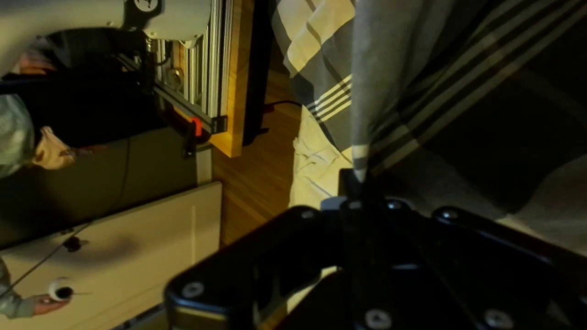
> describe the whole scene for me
A black gripper reaches in from the bottom edge toward striped and checked fabric that fills much of the right side. On the left there's a table edge with metal framing, a pale door or panel, and parts of people, including a hand holding a cup. The view looks rotated sideways.
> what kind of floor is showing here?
It looks like a brown wood floor.
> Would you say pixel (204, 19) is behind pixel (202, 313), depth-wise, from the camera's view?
Yes
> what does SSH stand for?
Secure Shell
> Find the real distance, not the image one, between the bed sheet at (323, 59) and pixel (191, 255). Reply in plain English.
Straight-line distance, the bed sheet at (323, 59) to pixel (191, 255): 225.2 cm.
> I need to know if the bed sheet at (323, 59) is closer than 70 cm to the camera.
Yes
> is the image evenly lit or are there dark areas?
It's unevenly lit, with large parts of the frame in deep shadow.
